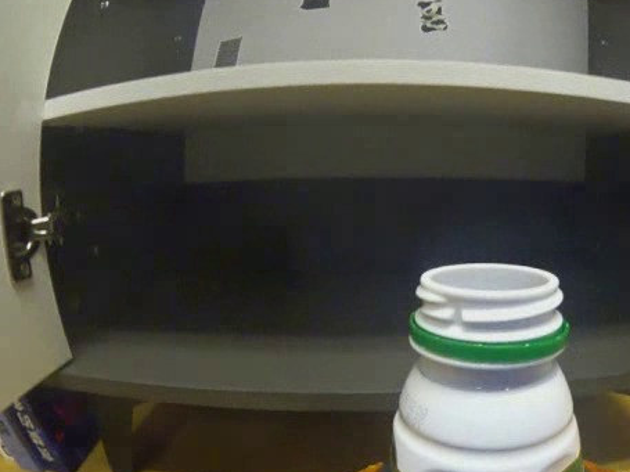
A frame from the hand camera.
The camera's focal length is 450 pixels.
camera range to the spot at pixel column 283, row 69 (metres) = 0.23
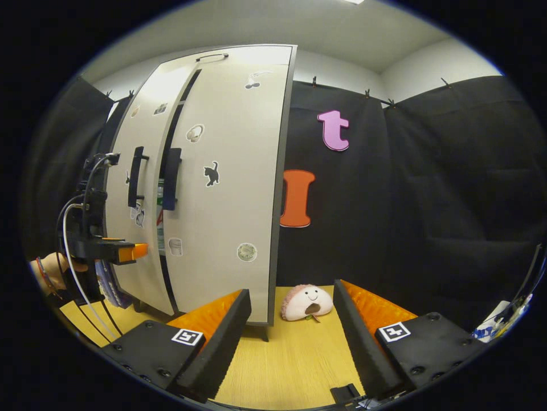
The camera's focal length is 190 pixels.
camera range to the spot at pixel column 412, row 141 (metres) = 0.82
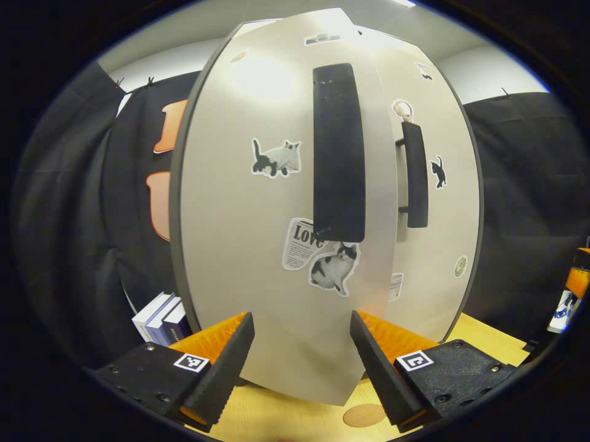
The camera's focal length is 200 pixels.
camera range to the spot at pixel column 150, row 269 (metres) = 0.69
